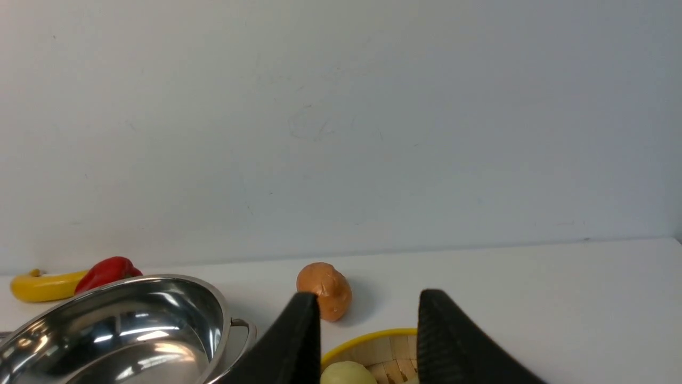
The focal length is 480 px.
If I'm looking through this camera, how far away is point 163,261 in mm? Digits only.
791
Let me know the depth of point 584,40. Answer in mm. Digits only.
539
distance from point 165,152 to point 233,259 in mm? Digits only.
196
I'm wondering how far point 163,261 is from point 338,123. Answer in mm. Digits only.
386
Give the depth of point 233,259 relative to the camera. Answer in mm. Digits only.
769
Does point 512,24 or point 338,123 sit farther from the camera?
point 338,123
Could you estimate how far point 338,161 is from the camera in mm? Digits only.
657
Are the camera and point 165,152 separated by more than 1000mm? Return a boolean.
False
